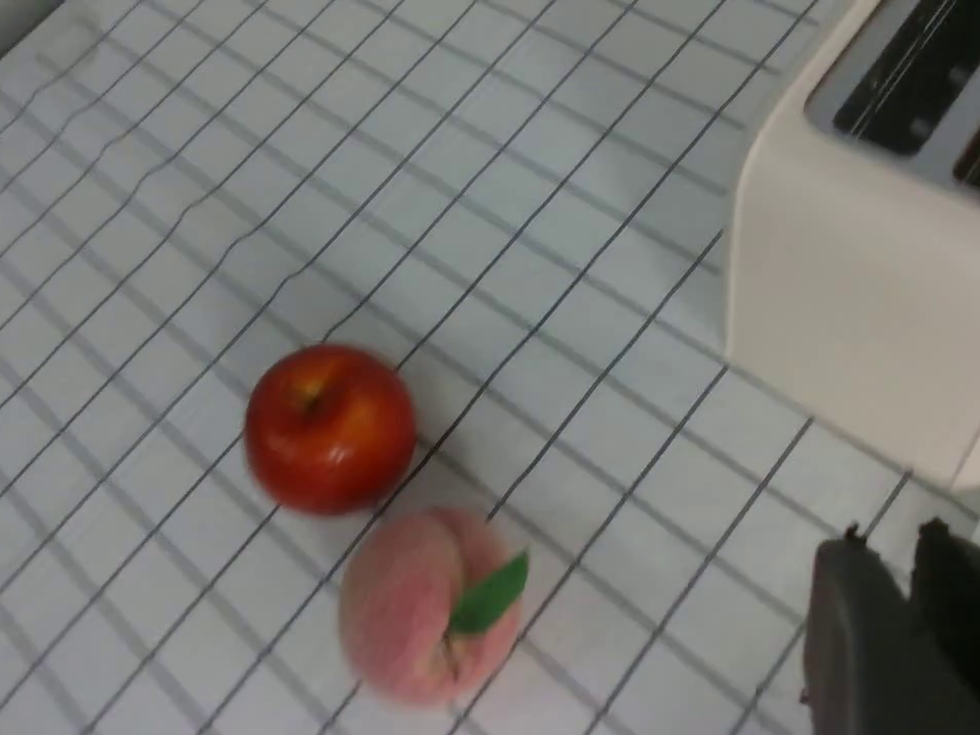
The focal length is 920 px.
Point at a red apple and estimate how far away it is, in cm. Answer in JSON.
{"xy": [329, 414], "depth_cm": 43.2}
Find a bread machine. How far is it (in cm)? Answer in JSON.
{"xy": [923, 294], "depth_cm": 30.1}
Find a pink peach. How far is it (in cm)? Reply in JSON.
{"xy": [433, 552], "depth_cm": 39.2}
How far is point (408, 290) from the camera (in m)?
0.55
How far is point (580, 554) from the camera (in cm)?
44.5
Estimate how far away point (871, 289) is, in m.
0.32
